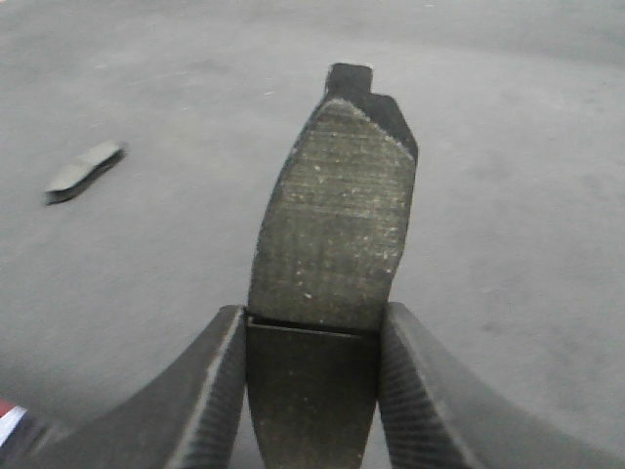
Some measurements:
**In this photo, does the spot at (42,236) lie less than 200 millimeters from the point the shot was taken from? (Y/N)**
N

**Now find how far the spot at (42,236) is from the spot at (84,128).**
I get 195 millimeters.

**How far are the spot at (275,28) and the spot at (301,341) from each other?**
I get 819 millimeters.

